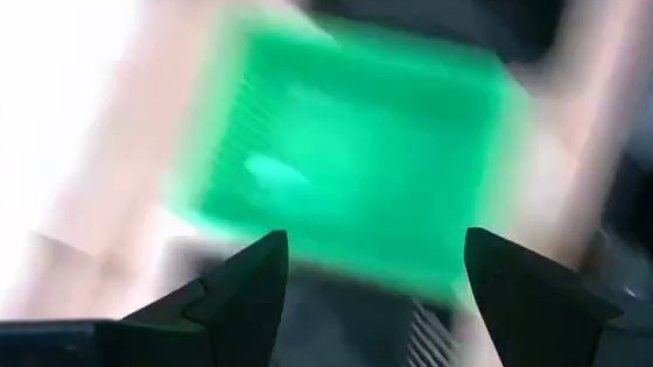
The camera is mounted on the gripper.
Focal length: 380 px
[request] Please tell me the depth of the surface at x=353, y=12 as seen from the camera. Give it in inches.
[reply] Roughly 12.0 in
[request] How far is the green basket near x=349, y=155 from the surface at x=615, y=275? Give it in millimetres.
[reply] Roughly 183 mm
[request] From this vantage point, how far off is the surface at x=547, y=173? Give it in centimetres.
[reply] Roughly 28.5 cm
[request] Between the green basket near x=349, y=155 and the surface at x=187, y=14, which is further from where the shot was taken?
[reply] The surface at x=187, y=14
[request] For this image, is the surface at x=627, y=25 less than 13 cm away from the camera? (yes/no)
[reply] No
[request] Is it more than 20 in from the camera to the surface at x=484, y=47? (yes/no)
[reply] No
